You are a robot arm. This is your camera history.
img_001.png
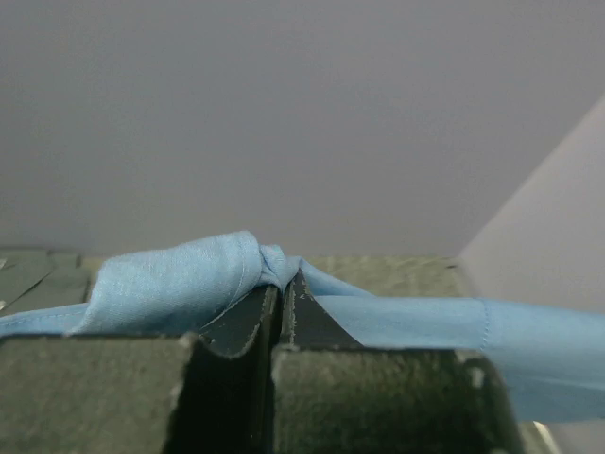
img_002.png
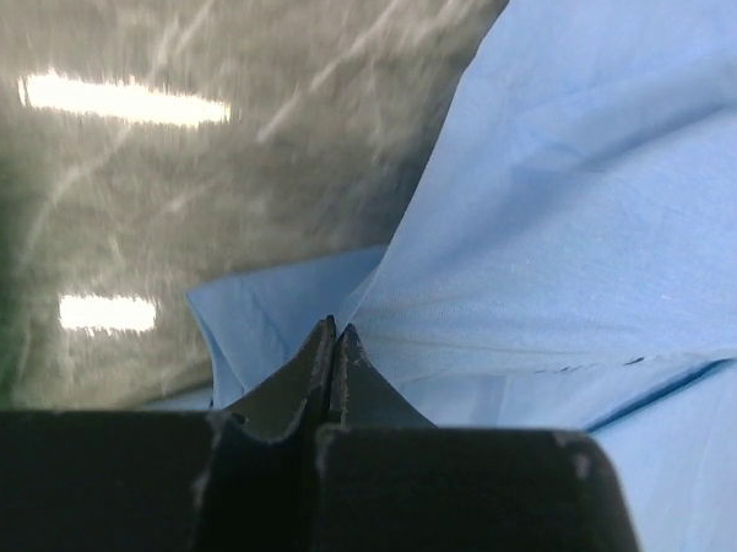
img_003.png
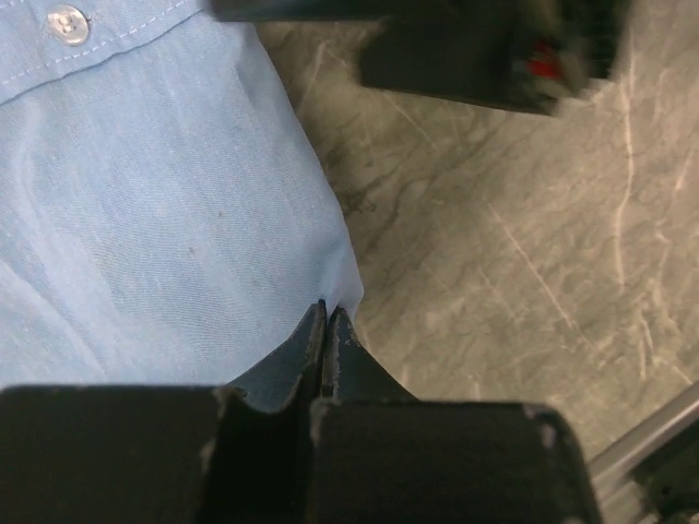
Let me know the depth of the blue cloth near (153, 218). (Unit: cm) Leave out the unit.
17.8

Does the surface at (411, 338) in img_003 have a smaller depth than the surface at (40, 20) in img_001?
yep

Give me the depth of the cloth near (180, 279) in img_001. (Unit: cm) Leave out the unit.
11.7

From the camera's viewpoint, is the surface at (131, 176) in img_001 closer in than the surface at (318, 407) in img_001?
nope

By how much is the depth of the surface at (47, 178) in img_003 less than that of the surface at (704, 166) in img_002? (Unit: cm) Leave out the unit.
5.5

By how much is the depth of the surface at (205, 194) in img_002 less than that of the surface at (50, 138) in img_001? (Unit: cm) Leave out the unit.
32.2

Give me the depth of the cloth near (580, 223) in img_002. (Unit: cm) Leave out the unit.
21.5

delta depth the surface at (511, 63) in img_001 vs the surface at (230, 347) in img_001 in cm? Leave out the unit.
51.0

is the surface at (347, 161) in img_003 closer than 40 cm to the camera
yep

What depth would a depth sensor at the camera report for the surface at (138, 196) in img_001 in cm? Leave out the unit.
62.0

